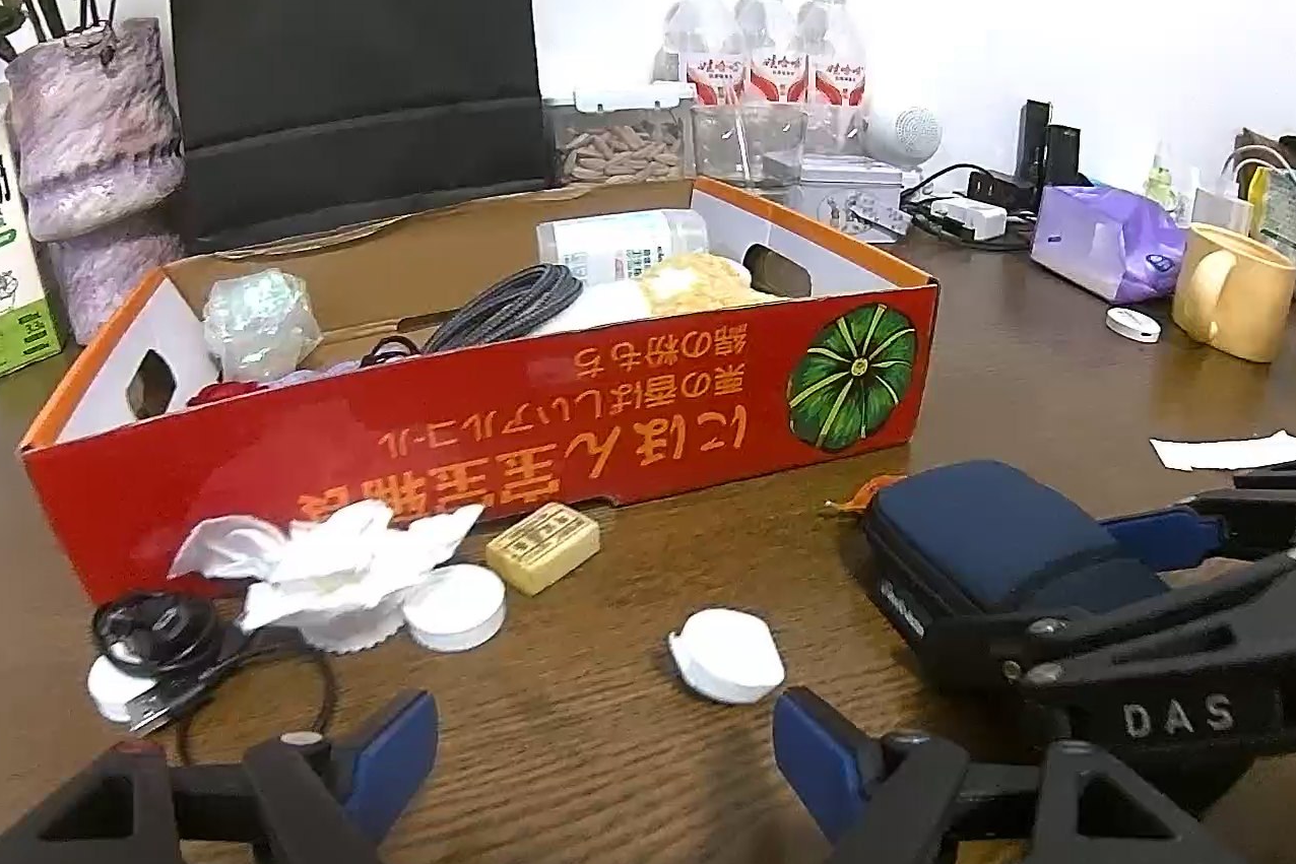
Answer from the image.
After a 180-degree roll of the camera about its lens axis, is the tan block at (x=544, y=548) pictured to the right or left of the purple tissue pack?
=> right
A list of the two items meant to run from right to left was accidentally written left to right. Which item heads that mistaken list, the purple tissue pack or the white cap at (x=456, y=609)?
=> the white cap
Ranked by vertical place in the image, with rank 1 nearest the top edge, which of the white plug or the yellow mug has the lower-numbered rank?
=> the yellow mug
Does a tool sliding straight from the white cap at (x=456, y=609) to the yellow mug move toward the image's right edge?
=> yes
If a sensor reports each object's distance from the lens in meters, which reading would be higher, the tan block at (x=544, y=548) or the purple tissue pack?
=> the purple tissue pack
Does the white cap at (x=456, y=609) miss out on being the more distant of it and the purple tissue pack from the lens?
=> yes
